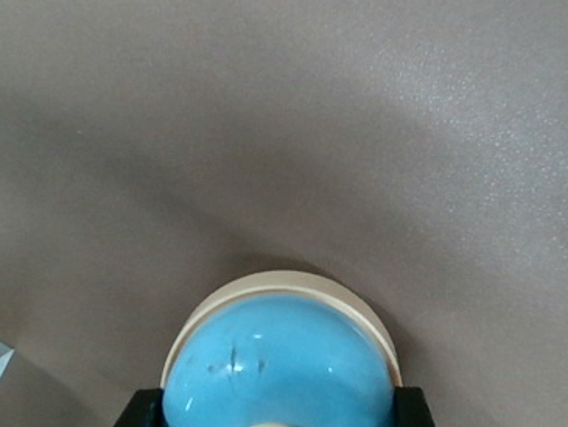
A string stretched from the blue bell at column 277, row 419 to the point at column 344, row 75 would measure 3.6 in.
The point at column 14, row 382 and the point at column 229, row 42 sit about 4.8 in from each other.
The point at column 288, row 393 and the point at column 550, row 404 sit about 3.4 in from each other.
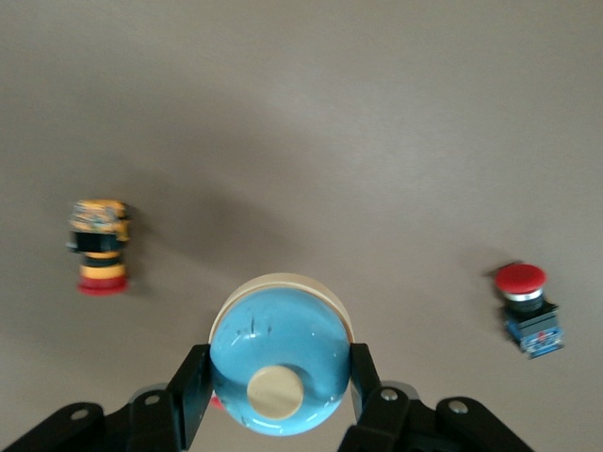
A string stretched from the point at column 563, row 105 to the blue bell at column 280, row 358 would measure 12.2 in.
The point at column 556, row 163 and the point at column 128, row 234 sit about 14.6 in from each other.
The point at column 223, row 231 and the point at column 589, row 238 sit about 12.7 in from each other.
